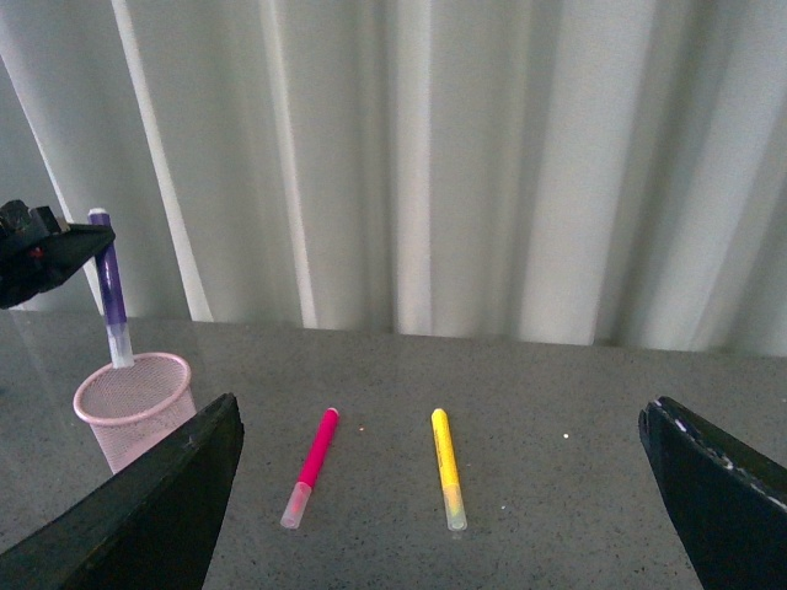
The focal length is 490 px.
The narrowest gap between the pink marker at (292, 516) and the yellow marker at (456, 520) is 96 millimetres.
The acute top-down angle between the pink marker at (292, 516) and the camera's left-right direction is 80°.
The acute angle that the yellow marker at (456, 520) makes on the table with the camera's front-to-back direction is 2°.
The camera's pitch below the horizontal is 27°.
